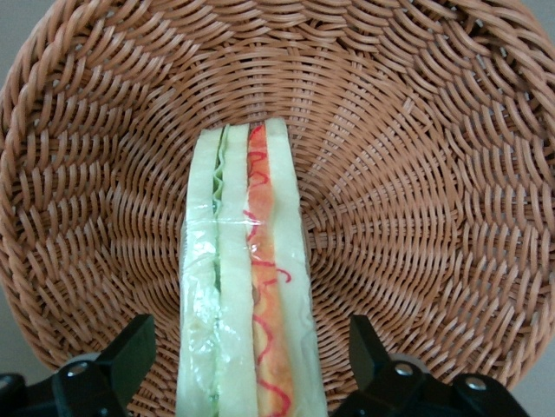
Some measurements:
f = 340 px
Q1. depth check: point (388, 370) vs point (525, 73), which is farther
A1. Point (525, 73)

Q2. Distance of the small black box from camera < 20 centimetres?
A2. No small black box in view

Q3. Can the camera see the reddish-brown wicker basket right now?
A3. Yes

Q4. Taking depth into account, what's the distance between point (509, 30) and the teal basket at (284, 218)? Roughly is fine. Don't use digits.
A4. Not in frame

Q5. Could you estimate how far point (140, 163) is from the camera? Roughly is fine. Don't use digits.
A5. Twenty centimetres

